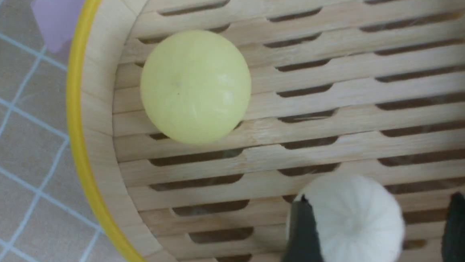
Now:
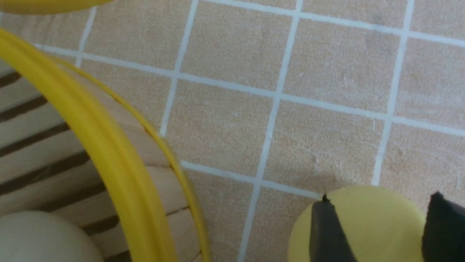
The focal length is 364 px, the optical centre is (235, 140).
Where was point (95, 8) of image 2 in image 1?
out of view
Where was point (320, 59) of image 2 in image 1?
out of view
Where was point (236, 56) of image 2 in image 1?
out of view
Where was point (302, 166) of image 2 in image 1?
out of view
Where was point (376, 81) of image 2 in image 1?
out of view
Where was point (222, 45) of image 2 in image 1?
out of view
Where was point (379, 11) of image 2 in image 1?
out of view
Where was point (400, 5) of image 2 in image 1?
out of view
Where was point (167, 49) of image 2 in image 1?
out of view
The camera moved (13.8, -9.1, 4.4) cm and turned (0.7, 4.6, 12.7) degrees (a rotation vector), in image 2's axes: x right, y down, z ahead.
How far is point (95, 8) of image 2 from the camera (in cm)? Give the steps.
Match in image 1: out of view, so can't triangulate
Estimated depth ≈ 18.3 cm
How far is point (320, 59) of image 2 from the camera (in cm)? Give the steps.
Match in image 1: out of view, so can't triangulate
Estimated depth ≈ 16.7 cm
